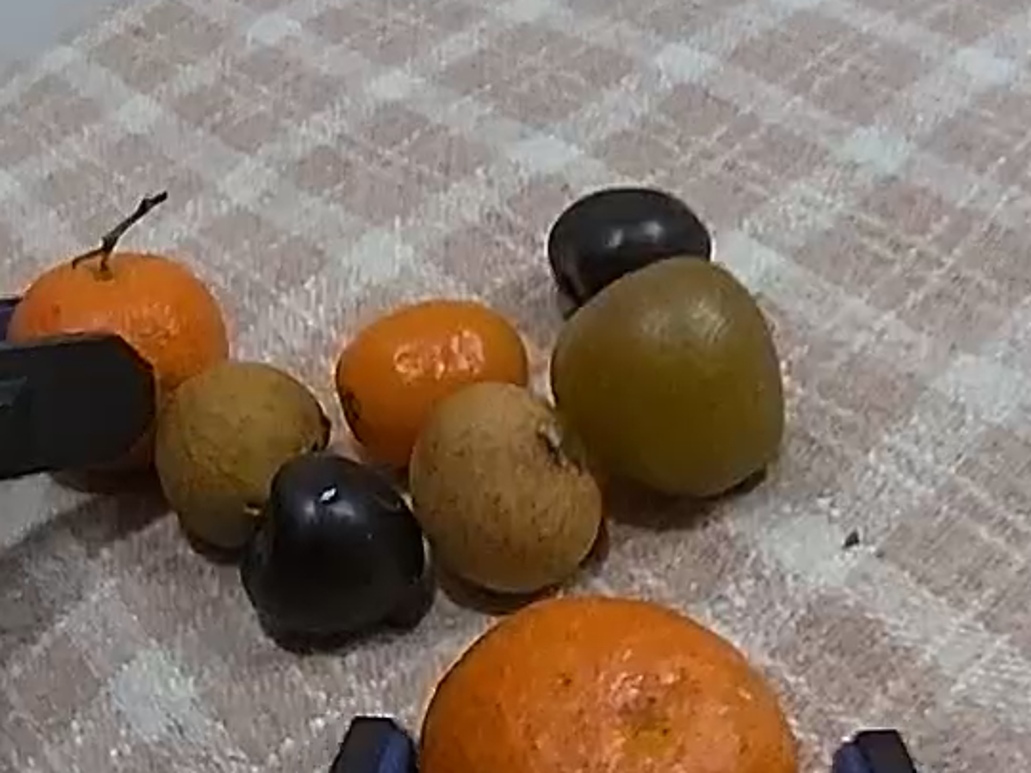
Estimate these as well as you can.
Q: With the gripper opened to 0.01 m, will the green-brown round fruit located at 661,369 fit between the fingers?
A: No.
Q: Estimate the real-world distance between the green-brown round fruit located at 661,369 and the smaller orange fruit located at 438,344. (Unit: metres)
A: 0.035 m.
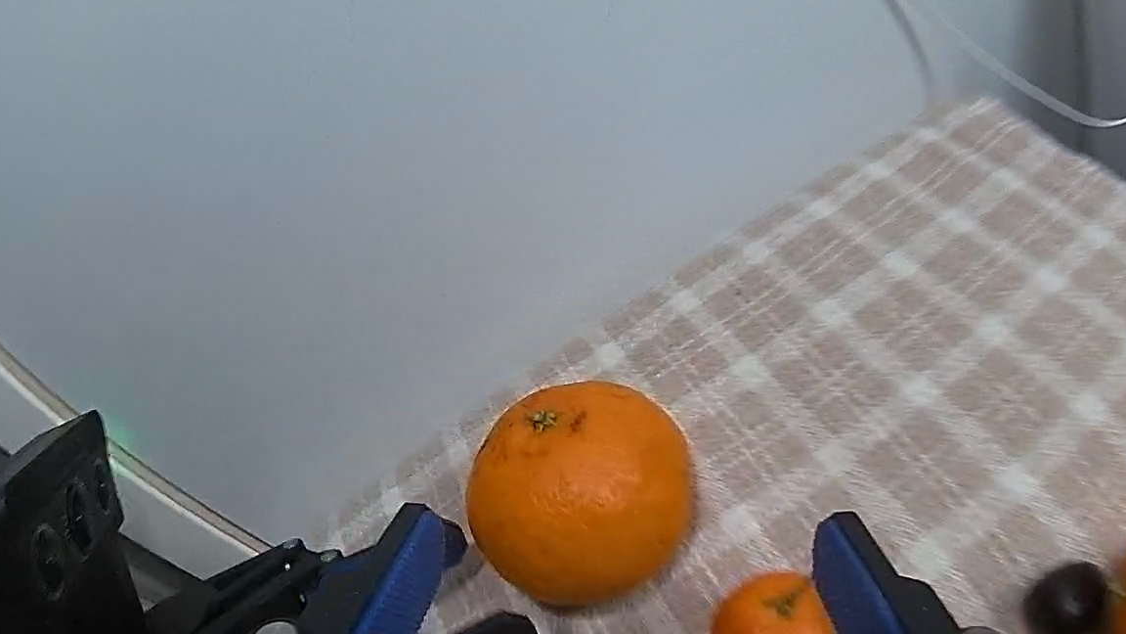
Q: With the gripper opened to 0.05 m, will the orange located at 578,485 fit between the fingers?
A: No.
Q: Estimate the real-world distance between the cloth located at 974,344 and the orange located at 578,485. (Unit: metres)
A: 0.147 m.
